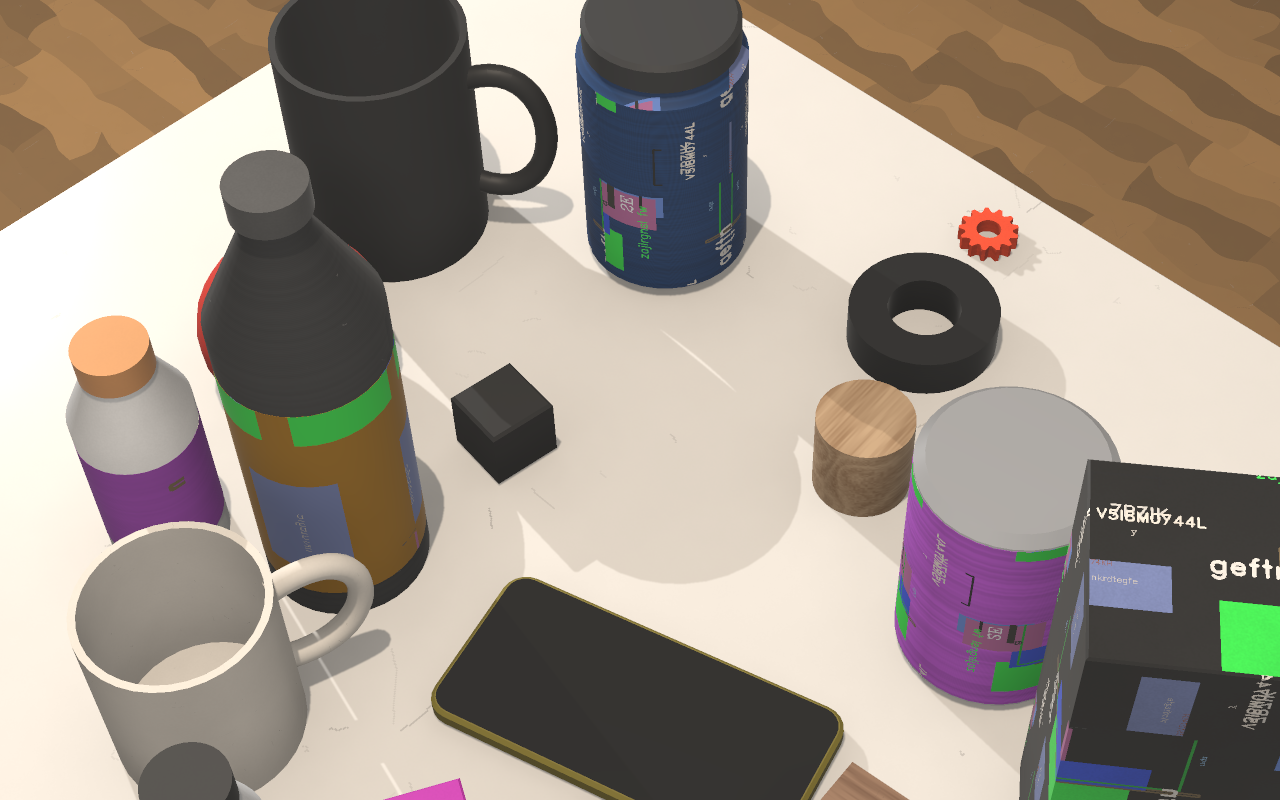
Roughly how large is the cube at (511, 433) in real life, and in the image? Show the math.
Actual size: about 4.0 cm
Endpoints: (479, 381), (530, 463)
Apparent size = sqrt((530 - 479)^2 + (463 - 381)^2) = 97 px
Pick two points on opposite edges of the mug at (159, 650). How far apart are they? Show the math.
Actual size: about 9.1 cm
Endpoints: (67, 630), (301, 683)
Apparent size = sqrt((301 - 67)^2 + (683 - 630)^2) = 240 px
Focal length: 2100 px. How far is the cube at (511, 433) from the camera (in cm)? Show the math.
Distance = focal length * actual size / apparent size = 2100 * 4.0 / 97 = 86.6 cm
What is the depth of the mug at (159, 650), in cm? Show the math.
Distance = focal length * actual size / apparent size = 2100 * 9.1 / 240 = 79.6 cm
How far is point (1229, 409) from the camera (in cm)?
89.9
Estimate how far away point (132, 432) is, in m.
0.793
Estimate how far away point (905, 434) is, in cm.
84.5
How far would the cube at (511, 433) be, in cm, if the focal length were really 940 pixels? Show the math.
Distance = focal length * actual size / apparent size = 940 * 4.0 / 97 = 38.8 cm
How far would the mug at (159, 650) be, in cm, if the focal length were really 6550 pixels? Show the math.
Distance = focal length * actual size / apparent size = 6550 * 9.1 / 240 = 248.4 cm
